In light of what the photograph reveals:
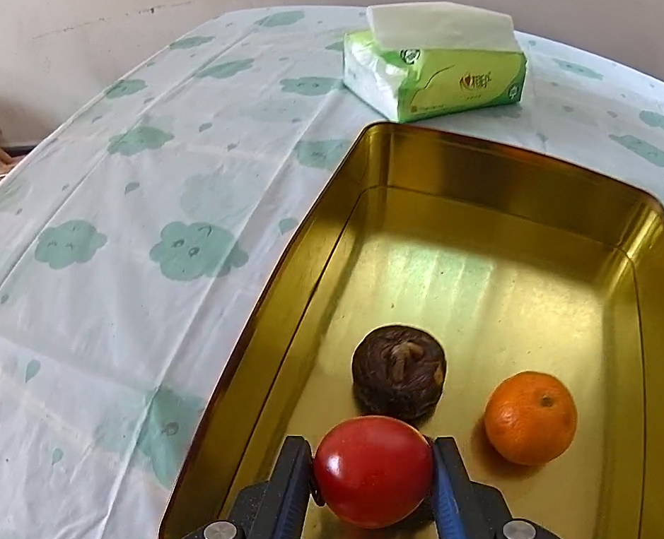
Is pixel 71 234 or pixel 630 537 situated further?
pixel 71 234

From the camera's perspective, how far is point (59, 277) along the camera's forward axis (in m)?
0.247

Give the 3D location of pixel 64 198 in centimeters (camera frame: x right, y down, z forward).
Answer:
(-21.8, -6.6, 30.6)

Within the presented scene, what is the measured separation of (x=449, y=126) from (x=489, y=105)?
0.056 m

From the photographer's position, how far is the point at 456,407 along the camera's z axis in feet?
0.577

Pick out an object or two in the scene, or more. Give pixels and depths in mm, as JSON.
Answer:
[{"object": "orange", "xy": [529, 417], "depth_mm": 142}, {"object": "gold tin", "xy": [515, 189], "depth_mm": 238}, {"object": "red tomato", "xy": [371, 469], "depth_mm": 99}, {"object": "dark brown fruit", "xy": [398, 367], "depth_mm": 162}, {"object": "green tissue pack", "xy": [434, 67], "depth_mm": 302}]

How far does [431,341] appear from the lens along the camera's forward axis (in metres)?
0.175

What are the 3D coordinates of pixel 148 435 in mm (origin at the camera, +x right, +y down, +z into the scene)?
(-85, 72, 175)

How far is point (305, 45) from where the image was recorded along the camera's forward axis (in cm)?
46.6

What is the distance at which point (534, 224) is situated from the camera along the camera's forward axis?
0.248 metres

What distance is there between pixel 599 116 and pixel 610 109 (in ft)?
0.114

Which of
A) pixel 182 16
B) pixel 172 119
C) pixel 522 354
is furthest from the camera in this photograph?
pixel 182 16

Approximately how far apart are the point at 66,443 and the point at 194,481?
10.1 cm

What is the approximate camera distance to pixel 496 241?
23.9cm

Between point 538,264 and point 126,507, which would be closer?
point 126,507

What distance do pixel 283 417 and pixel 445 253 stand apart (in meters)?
0.124

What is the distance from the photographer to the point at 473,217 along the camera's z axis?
252 millimetres

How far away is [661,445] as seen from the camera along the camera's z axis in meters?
0.139
